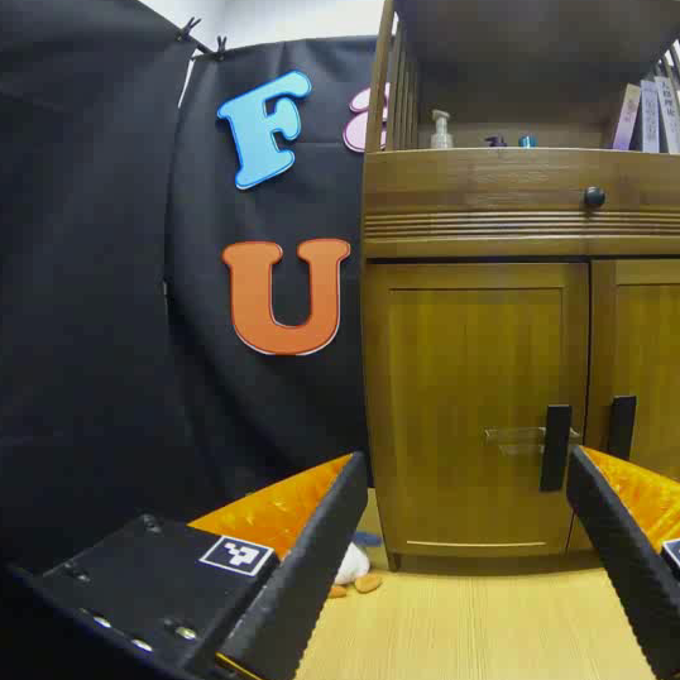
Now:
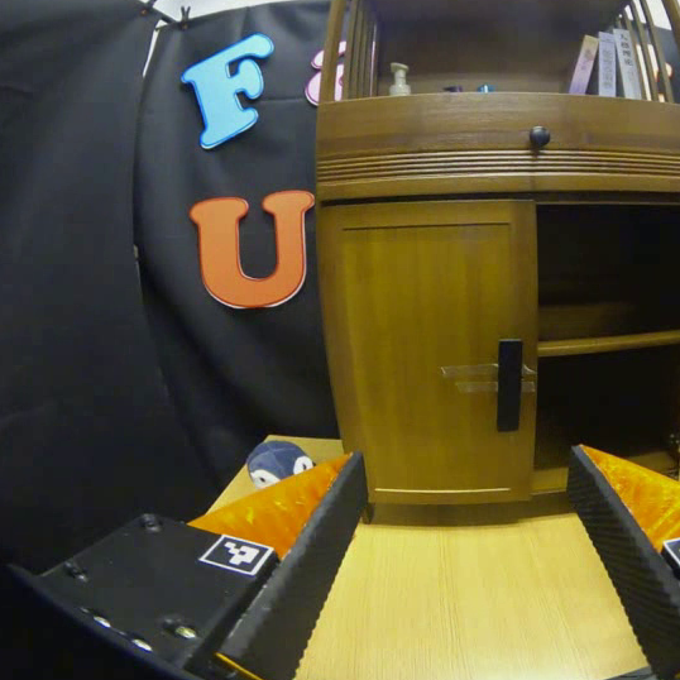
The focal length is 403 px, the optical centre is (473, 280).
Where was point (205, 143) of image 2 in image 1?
[240, 183]
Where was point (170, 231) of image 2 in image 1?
[200, 271]
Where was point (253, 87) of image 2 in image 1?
[290, 128]
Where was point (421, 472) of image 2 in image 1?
[456, 529]
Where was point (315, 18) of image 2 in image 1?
[353, 57]
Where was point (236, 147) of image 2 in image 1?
[271, 189]
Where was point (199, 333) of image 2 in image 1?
[226, 375]
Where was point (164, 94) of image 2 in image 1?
[199, 128]
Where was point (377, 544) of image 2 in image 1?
[405, 590]
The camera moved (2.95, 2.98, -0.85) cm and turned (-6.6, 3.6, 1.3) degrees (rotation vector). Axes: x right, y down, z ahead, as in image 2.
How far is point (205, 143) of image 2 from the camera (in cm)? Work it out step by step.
In image 1: (240, 183)
Lens distortion: too large to triangulate
Estimated depth ≈ 76.9 cm
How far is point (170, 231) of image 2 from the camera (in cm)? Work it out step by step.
In image 1: (200, 271)
Lens distortion: too large to triangulate
Estimated depth ≈ 76.8 cm
